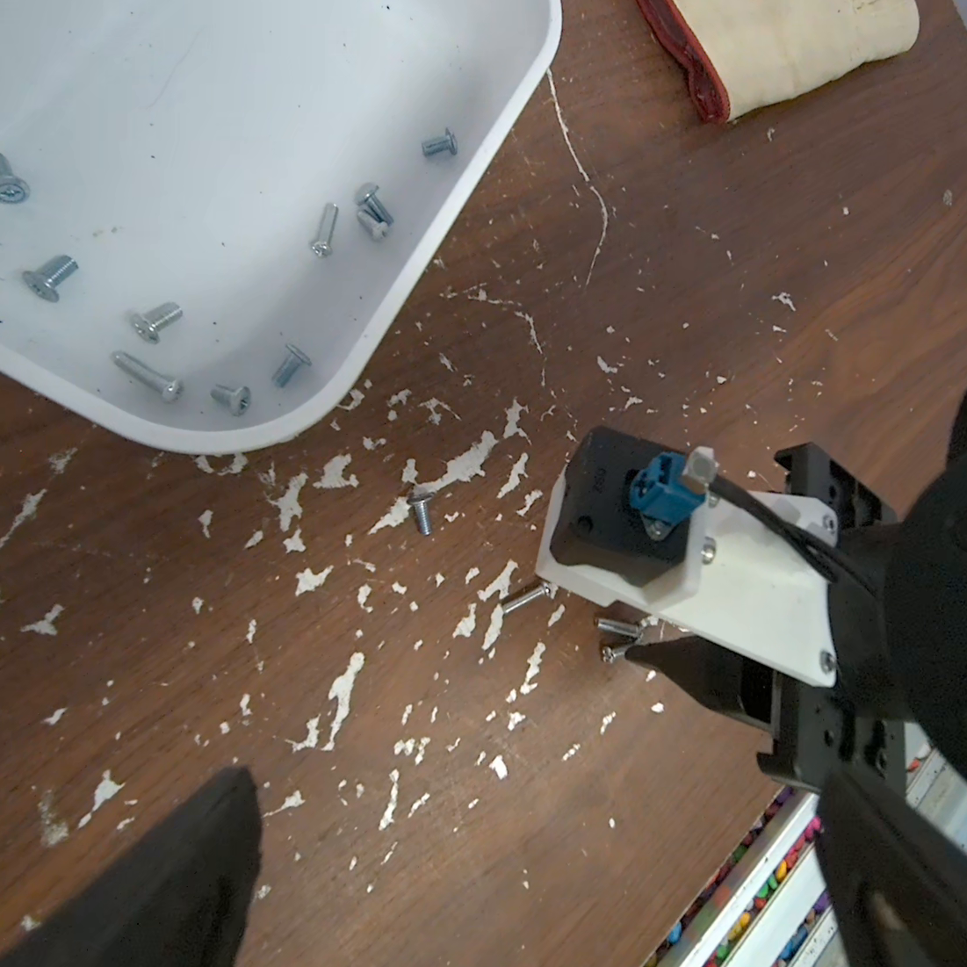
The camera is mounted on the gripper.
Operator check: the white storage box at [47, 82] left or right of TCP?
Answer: Left
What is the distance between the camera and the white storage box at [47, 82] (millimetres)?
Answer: About 219 mm
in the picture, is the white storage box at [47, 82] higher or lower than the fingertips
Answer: Higher
